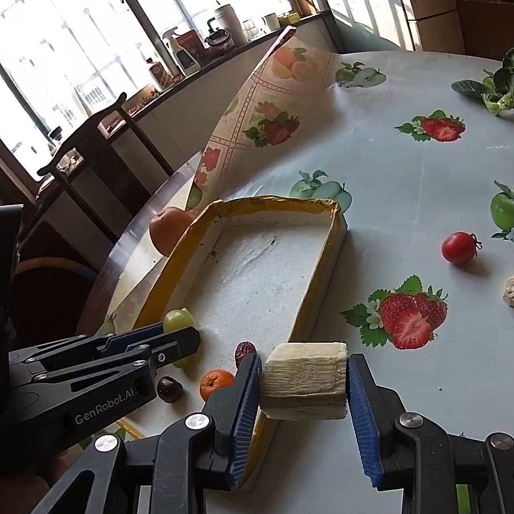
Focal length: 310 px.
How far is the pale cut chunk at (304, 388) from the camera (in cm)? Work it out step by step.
Real size: about 3.2 cm
Endpoints: (304, 342), (304, 420)
Size in the image = 420 - 342 = 78 px
Depth = focal length * real size / size in the image = 310 * 3.2 / 78 = 12.7 cm
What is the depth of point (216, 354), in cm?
31.0
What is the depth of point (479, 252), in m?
0.270
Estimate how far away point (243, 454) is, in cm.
7.8
